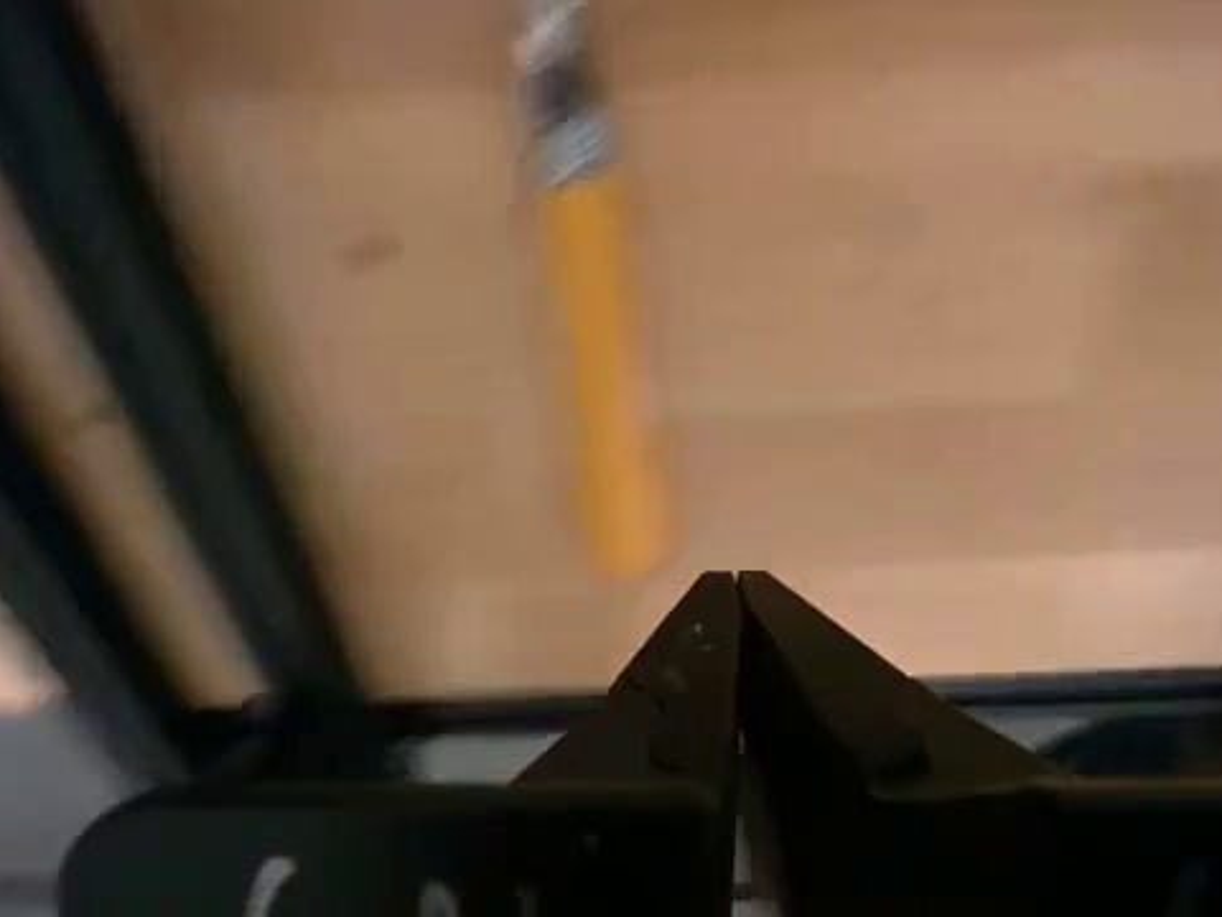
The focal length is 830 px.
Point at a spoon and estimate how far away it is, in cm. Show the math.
Position in the image: (594, 332)
Endpoints: (558, 292), (628, 282)
Apparent size = √((628 − 558)² + (292 − 282)²) = 71 px
Physical size ≈ 1.5 cm
Distance from the camera = focal length × physical size ÷ apparent size = 830 × 1.5 ÷ 71 = 17.5 cm
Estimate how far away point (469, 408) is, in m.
0.185
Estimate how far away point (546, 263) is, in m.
0.165
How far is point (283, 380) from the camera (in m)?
0.180
